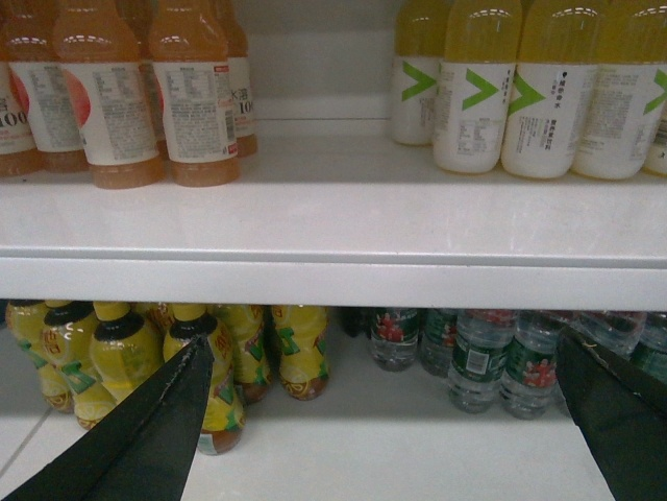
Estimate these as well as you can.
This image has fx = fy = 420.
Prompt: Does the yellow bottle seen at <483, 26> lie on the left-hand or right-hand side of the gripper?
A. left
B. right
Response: B.

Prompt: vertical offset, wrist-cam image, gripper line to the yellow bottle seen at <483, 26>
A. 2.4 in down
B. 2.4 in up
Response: B.

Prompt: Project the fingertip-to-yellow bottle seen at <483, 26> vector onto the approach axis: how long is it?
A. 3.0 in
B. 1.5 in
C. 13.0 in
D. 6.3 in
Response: C.

